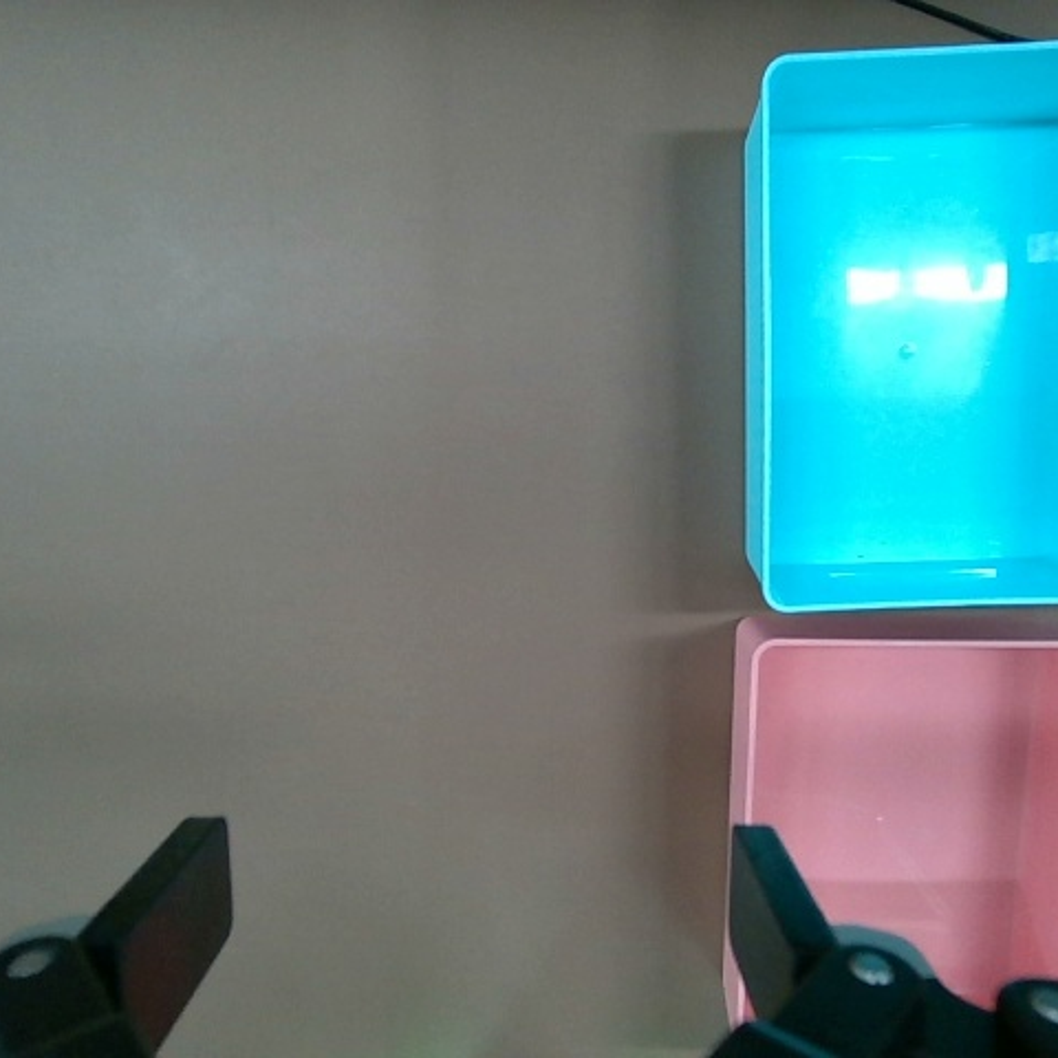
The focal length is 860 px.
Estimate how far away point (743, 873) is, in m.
0.136
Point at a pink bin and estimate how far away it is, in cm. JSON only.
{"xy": [933, 818], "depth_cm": 63.9}
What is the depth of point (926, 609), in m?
0.611
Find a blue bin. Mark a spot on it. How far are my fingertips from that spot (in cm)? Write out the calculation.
Where the fingertips would meet: pixel (487, 842), depth ≈ 16.4 cm
Blue bin: pixel (966, 331), depth ≈ 59.1 cm
Forward = object depth - fingertip depth = 59.1 - 16.4 = 42.7 cm
Right of the fingertips ≈ 30.6 cm
Down from the fingertips ≈ -20.0 cm
Distance = √(forward² + right² + down²) = √(42.7² + 30.6² + (-20.0)²) = 56.2 cm
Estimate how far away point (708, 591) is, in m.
0.623
